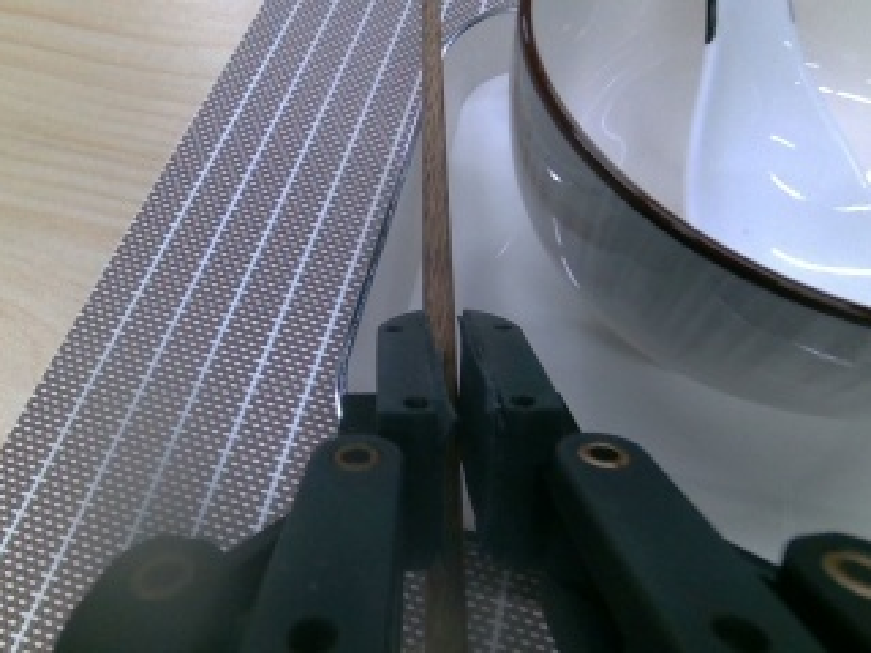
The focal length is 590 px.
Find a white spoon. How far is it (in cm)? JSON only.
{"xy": [782, 199], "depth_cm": 12.0}
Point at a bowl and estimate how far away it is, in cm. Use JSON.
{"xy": [809, 352], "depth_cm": 7.4}
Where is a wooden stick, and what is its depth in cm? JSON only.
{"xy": [445, 613], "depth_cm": 8.2}
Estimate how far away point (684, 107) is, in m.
0.121
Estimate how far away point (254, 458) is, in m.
0.129
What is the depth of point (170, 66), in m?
0.193
